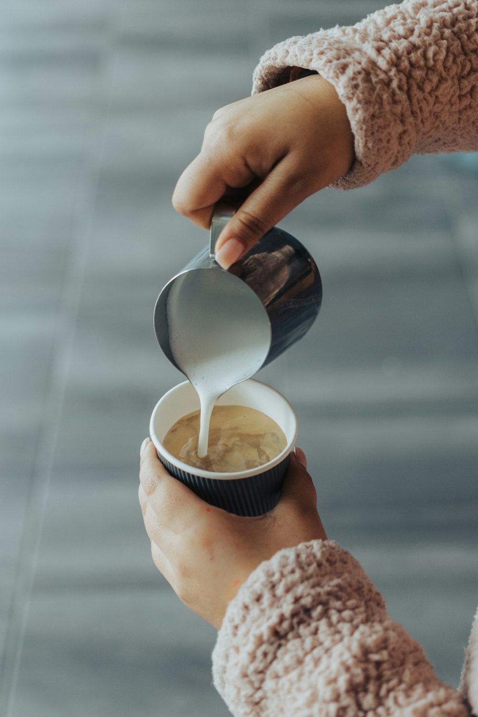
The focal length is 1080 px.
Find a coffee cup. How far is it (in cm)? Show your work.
Position in the image: (229, 484)
Edge pixels: (166, 394), (278, 492)
Size in pixels = √((278 - 166)² + (492 - 394)²) = 149 px
Physical size ≈ 8.6 cm
Distance = focal length · physical size / size in pixels = 1080 · 8.6 / 149 = 62.3 cm
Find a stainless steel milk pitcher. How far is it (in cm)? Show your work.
Position in the image: (261, 277)
Edge pixels: (163, 289), (320, 283)
Size in pixels = √((320 - 163)² + (289 - 283)²) = 157 px
Physical size ≈ 8.5 cm
Distance = focal length · physical size / size in pixels = 1080 · 8.5 / 157 = 58.5 cm
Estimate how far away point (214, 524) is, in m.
0.600
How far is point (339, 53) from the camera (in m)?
0.585
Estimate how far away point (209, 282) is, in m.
0.596
